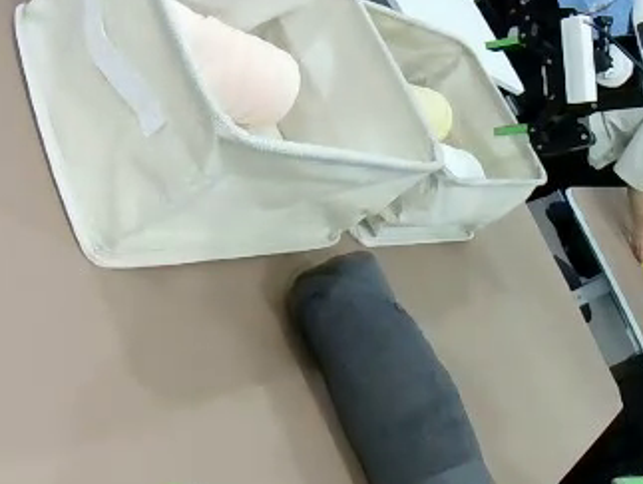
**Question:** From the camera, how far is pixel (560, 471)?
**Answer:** 78.0 cm

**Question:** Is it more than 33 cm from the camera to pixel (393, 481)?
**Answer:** Yes

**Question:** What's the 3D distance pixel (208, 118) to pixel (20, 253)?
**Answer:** 13.6 cm

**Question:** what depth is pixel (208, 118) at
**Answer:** 37.8 cm

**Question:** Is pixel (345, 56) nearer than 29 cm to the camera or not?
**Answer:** No

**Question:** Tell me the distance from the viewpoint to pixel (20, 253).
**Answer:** 39.7 cm

